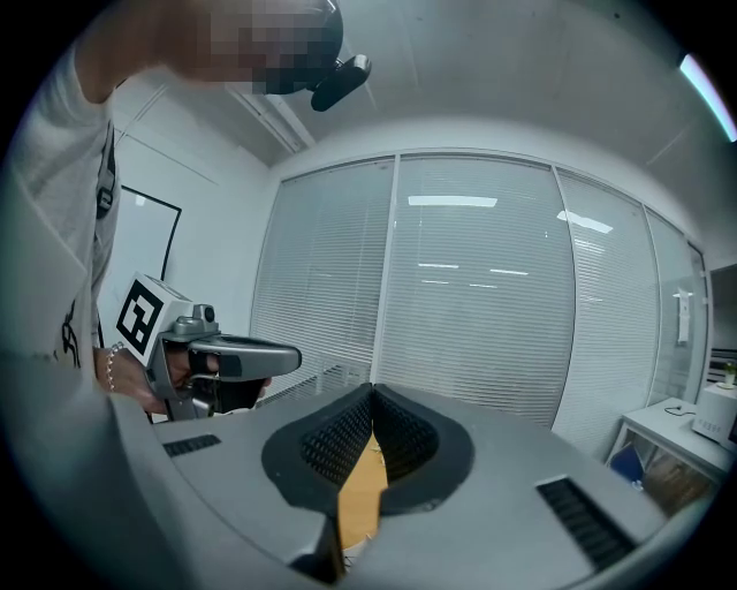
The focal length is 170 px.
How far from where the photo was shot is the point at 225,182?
1.196 metres

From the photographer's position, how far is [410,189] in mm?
1049

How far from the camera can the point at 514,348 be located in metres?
0.728

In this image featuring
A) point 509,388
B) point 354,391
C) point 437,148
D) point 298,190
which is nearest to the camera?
point 354,391

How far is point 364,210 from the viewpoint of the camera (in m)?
1.122

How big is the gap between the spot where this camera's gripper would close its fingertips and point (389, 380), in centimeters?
90.9

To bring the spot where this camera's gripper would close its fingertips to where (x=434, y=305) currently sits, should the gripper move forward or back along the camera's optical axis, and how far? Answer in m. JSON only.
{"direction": "forward", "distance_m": 0.791}

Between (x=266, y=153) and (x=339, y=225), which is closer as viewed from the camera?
(x=339, y=225)

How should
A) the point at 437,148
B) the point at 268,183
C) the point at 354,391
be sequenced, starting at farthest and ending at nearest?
the point at 268,183, the point at 437,148, the point at 354,391

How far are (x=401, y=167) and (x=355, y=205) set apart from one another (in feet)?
1.486

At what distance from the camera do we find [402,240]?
1.010 m

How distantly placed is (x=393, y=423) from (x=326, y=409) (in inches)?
1.43

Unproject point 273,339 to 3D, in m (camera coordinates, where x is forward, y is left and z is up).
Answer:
(1.206, 0.737, -0.335)

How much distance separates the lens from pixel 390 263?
101.0 centimetres

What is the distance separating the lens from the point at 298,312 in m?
1.163

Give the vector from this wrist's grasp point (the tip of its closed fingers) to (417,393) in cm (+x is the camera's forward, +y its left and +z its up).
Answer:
(-1.8, -3.3, -0.2)

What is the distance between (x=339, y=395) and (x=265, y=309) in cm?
144.1

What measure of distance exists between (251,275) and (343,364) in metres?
1.122

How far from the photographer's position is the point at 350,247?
3.640 ft

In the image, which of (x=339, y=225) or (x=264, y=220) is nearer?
(x=339, y=225)

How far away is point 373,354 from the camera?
95.6 cm

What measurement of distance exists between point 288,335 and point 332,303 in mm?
427

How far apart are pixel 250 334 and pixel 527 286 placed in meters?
1.982

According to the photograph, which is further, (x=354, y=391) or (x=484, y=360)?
(x=484, y=360)

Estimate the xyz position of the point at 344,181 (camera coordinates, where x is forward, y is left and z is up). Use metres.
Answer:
(1.218, 0.199, 0.896)

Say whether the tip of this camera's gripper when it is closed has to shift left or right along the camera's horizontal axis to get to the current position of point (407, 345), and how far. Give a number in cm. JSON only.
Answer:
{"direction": "right", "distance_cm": 20.6}

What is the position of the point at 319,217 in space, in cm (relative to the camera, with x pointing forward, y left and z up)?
(123.1, 38.6, 59.6)
